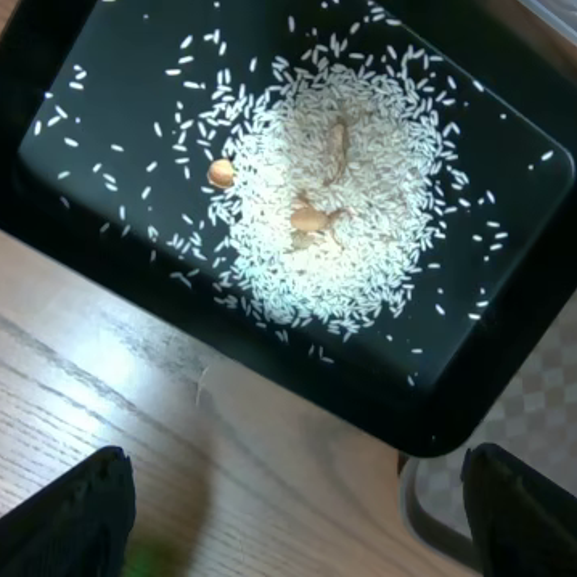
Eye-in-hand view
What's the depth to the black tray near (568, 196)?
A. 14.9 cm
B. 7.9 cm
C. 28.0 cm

C

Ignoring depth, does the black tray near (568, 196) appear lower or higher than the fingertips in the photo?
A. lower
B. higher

B

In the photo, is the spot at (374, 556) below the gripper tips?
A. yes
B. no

A

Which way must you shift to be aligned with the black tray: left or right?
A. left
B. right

B

